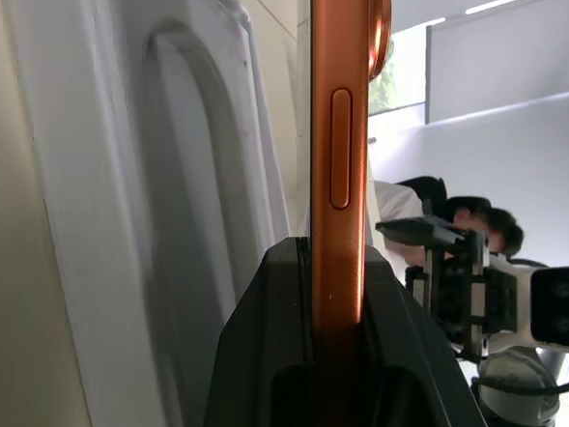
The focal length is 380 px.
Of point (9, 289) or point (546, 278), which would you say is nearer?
point (9, 289)

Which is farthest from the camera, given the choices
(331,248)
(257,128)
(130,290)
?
(257,128)

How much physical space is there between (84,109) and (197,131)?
6.1 cm

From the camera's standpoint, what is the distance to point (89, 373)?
0.271ft

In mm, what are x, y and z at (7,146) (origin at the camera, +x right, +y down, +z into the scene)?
(-55, -13, 74)

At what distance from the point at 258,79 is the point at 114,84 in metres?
0.126

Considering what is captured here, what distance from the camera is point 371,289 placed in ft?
0.238

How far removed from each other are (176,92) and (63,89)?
0.053m

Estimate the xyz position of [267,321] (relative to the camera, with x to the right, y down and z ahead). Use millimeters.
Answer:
(-3, 18, 62)

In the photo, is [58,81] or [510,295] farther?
[510,295]

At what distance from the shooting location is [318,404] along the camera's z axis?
0.066m

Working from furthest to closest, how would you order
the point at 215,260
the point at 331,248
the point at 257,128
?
the point at 257,128 → the point at 215,260 → the point at 331,248

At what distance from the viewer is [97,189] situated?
0.084 meters

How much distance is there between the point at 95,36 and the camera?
0.085 m

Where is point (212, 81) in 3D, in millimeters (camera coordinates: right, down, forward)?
(-30, -54, 155)

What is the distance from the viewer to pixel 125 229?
85 mm

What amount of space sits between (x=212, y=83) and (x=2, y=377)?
0.123 meters

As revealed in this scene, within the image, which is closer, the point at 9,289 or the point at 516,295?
the point at 9,289

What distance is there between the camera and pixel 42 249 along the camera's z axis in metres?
0.077

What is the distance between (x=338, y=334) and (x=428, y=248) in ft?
0.627

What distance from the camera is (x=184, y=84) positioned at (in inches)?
5.44

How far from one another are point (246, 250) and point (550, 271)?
17.2 cm

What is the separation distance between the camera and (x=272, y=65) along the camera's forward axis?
0.257 m
